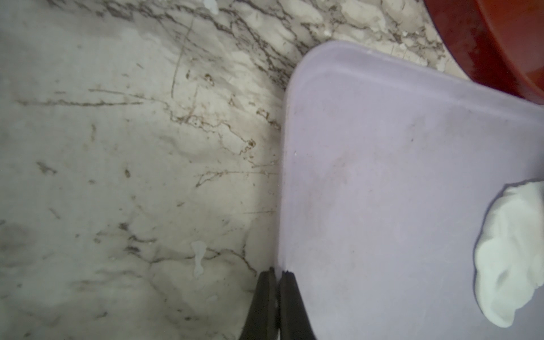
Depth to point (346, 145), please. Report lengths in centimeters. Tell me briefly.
Point (346, 145) sits 10.9 cm from the camera.
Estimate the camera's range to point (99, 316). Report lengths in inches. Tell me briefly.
The z-distance from the camera to point (99, 316) is 3.1 in.
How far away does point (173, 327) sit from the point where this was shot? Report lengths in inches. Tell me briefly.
Point (173, 327) sits 3.5 in from the camera.
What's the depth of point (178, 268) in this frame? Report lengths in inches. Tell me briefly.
In camera coordinates, point (178, 268) has a depth of 3.5 in.
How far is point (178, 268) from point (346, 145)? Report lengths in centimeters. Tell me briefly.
The direct distance between point (178, 268) and point (346, 145) works out to 10.5 cm.
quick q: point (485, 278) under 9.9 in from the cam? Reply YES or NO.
YES
